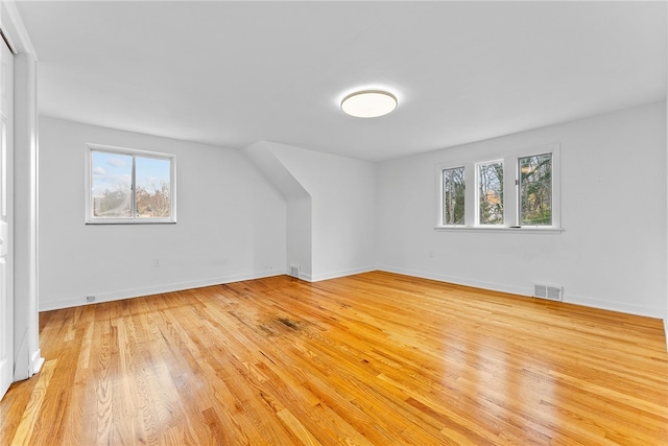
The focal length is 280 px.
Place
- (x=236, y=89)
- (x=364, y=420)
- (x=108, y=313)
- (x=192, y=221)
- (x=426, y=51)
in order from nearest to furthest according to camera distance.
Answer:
(x=364, y=420) → (x=426, y=51) → (x=236, y=89) → (x=108, y=313) → (x=192, y=221)

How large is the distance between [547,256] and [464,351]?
7.96 feet

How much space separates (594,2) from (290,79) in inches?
83.2

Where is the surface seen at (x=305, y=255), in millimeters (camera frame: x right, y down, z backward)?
(-528, 595, -5188)

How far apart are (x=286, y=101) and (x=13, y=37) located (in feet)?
6.49

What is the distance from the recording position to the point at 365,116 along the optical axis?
305cm

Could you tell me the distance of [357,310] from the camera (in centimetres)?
342

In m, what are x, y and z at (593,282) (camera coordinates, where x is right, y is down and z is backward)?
(3.19, 0.73, -3.47)

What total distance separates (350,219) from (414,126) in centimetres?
241

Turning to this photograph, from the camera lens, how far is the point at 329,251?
5340mm

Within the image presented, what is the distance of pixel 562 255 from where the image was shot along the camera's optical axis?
12.2ft

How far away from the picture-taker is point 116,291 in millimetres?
3865

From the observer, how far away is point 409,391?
5.93ft

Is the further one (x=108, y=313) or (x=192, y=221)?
(x=192, y=221)

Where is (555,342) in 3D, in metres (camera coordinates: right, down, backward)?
(1.97, 1.06, -2.51)

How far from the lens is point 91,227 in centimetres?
374

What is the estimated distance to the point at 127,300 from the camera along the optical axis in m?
3.87

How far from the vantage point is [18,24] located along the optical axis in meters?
1.78

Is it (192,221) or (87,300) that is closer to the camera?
(87,300)

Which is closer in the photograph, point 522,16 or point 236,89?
point 522,16

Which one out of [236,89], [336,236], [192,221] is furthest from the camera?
[336,236]

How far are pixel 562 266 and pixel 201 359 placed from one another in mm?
4332

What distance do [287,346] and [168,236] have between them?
9.71 feet
